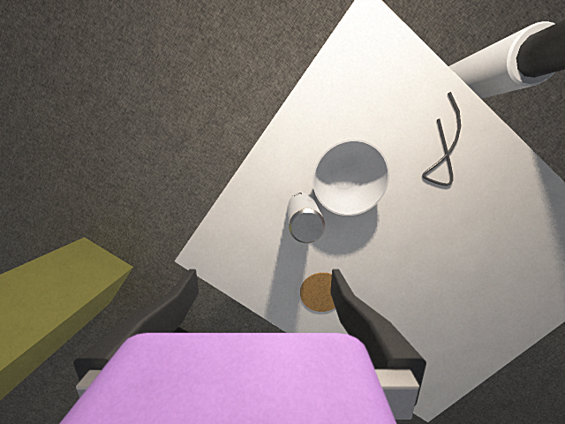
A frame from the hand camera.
what is distance between the can at (305, 218) and the bowl at (350, 177)
16.7 centimetres
What is the distance between the camera and point (446, 164)?
42.9 centimetres
Looking at this photo, what's the depth of the coaster at (318, 292)?
50.6 centimetres
What's the distance to the bowl at (350, 177) from the camera position?
43.5 centimetres
What's the distance from my viewpoint to the can at (305, 218)?
32.3 centimetres
What is the distance between the camera and point (526, 316)?
51.8 centimetres
Would you say point (307, 117) lies more than 80 centimetres from where the camera is?
no
